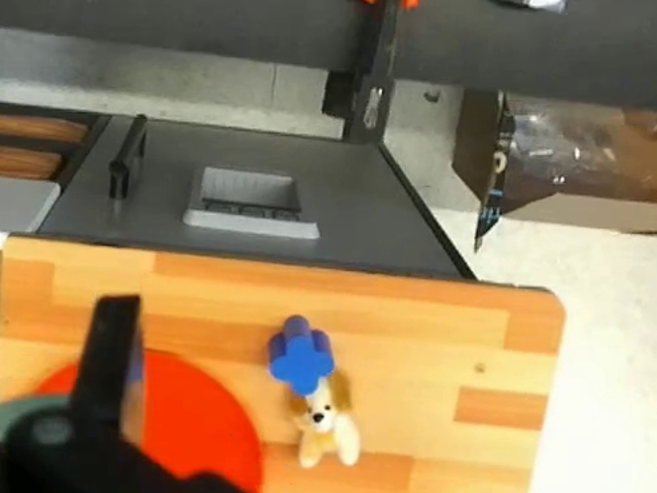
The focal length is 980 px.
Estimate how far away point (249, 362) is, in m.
0.70
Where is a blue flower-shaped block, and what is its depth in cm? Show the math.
Location: (303, 362)
Edges: (276, 335), (326, 377)
Size in pixels = √((326 − 276)² + (377 − 335)²) = 65 px
True size ≈ 4.5 cm
Depth = focal length × true size ÷ size in pixels = 980 × 4.5 ÷ 65 = 67.8 cm
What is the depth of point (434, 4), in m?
0.51
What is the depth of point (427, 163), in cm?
121.3
